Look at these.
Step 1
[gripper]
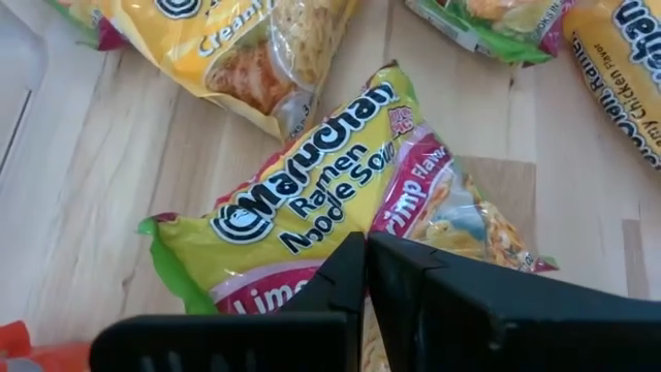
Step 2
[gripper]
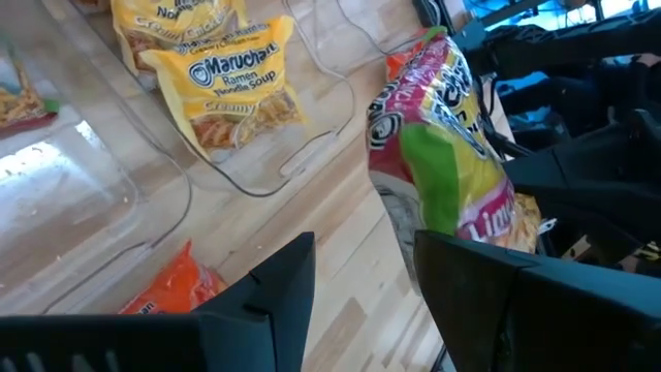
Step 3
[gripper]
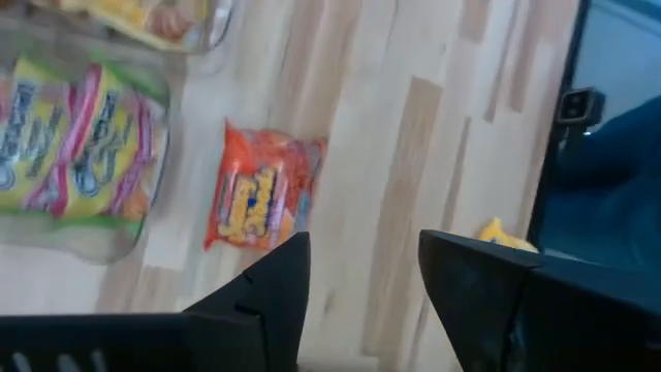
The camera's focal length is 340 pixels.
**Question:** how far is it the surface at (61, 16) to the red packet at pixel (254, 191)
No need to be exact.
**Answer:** 268 millimetres

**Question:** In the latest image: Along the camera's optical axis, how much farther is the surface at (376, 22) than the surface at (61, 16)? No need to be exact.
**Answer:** 86 millimetres

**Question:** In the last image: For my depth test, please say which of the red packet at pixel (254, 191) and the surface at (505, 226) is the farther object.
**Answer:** the surface at (505, 226)

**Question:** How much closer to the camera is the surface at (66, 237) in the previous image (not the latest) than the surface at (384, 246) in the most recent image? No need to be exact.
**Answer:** 167 millimetres

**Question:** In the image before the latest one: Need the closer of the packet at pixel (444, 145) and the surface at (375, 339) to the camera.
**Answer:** the packet at pixel (444, 145)

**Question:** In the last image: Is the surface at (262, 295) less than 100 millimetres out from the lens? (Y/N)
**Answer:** Y

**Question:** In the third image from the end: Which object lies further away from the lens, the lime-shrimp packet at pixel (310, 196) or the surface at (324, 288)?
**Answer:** the lime-shrimp packet at pixel (310, 196)

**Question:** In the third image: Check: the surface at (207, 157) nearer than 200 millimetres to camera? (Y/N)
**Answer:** N

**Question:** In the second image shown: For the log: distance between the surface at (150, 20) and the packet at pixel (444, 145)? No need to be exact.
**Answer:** 270 millimetres

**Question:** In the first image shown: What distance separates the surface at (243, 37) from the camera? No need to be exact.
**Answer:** 154 millimetres

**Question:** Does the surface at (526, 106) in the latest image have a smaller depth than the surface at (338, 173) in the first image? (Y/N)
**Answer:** N

